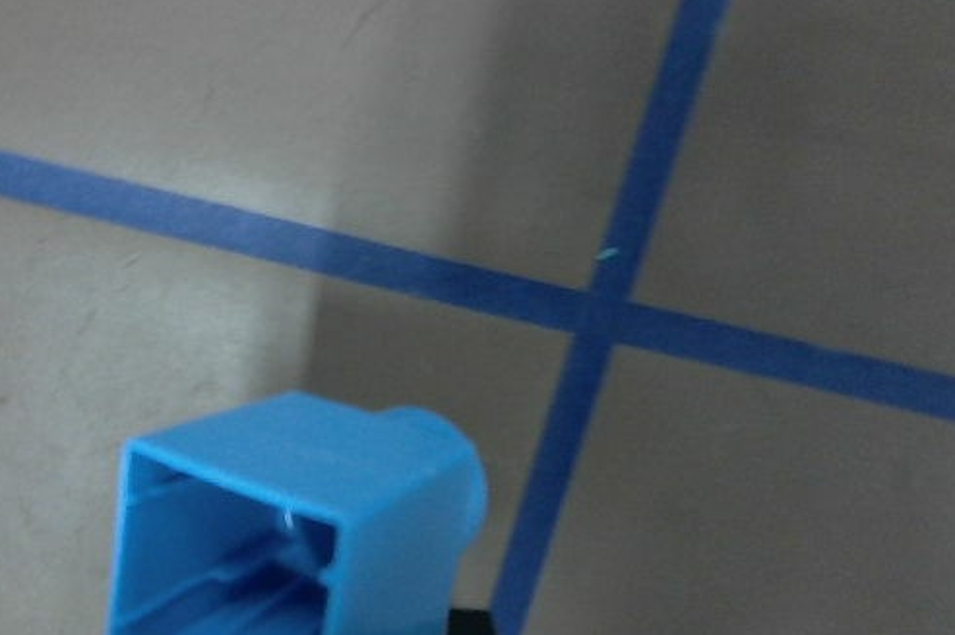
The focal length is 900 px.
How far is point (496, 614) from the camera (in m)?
0.221
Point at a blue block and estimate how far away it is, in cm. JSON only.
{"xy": [285, 564], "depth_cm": 15.5}
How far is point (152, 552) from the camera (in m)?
0.131
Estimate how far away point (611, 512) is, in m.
0.216
